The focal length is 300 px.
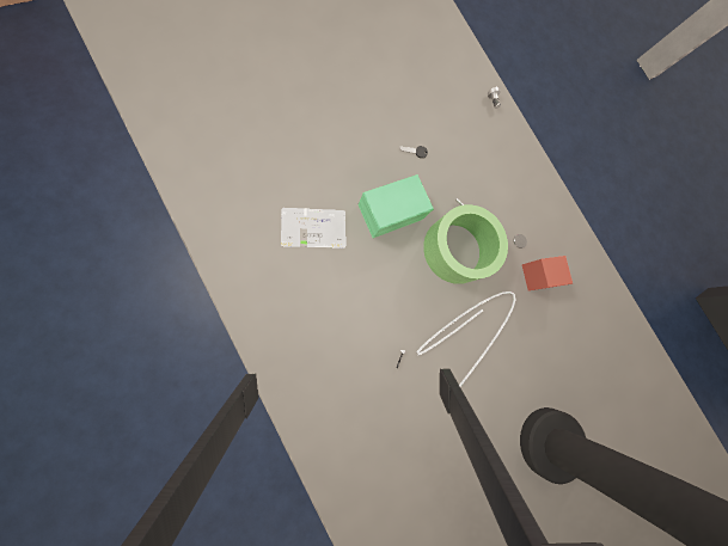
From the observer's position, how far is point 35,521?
0.928 m

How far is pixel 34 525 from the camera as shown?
0.926 metres

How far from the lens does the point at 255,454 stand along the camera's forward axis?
107.3 cm

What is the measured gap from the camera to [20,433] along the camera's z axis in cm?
96.1

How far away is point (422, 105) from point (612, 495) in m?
0.542

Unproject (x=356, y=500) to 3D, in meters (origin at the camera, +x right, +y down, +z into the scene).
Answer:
(-0.009, 0.272, 0.356)

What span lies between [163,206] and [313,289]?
3.588 ft

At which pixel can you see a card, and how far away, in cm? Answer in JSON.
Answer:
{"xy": [312, 228], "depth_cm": 40.4}

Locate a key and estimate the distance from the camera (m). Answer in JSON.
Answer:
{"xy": [416, 151], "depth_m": 0.454}

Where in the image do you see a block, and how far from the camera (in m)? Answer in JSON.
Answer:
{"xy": [395, 206], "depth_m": 0.387}

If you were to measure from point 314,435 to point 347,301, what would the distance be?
16.7 cm

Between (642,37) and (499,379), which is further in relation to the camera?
(642,37)

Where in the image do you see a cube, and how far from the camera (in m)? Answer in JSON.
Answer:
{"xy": [546, 273], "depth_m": 0.414}

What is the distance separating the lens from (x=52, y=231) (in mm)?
1079

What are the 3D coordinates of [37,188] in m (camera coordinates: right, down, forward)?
(-1.199, -0.310, 1.096)

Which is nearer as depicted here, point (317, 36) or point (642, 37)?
point (317, 36)

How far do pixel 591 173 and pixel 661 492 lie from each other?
1791mm

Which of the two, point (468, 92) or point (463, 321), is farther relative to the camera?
point (468, 92)

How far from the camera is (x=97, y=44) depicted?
396 millimetres

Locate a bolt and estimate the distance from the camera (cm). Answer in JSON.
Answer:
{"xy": [495, 97], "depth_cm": 48.7}

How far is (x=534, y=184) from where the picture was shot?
0.488 m

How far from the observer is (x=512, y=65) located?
1.631 metres

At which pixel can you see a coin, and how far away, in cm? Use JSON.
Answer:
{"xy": [520, 240], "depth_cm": 46.1}
